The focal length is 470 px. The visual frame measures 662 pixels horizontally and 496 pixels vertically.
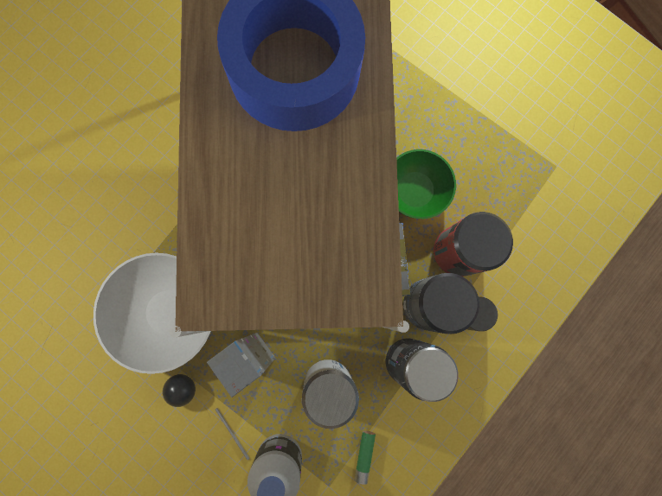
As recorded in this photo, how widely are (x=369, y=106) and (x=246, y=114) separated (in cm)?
10.7

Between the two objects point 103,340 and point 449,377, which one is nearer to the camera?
point 449,377

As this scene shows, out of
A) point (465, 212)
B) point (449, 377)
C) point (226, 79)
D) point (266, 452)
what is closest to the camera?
point (226, 79)

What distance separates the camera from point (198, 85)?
1.338 ft

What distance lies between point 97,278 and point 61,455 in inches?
9.55

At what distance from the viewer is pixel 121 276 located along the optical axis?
628 millimetres

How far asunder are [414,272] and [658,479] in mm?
1364

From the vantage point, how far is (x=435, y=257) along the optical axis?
2.227ft

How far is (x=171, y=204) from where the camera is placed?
0.688 m

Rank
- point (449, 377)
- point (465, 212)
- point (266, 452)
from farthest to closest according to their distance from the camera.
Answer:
point (465, 212), point (266, 452), point (449, 377)

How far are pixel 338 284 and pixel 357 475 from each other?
14.47 inches

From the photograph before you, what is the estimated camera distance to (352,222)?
39.7cm

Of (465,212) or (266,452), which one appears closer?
(266,452)

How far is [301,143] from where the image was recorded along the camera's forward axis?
40.4 centimetres

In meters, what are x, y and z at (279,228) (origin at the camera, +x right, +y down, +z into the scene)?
(-0.042, -0.016, 0.394)

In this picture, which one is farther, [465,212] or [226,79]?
[465,212]

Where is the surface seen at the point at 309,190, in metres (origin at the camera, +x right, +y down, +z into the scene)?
(-0.018, -0.049, 0.399)

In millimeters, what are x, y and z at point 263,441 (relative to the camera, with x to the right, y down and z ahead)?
(-92, 264, 643)

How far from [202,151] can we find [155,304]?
33.9cm

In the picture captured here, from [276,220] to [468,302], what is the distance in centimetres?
29.0

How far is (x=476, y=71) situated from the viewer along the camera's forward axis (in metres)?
0.730

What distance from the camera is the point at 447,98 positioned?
723mm

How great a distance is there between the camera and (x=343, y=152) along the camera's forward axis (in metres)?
0.404
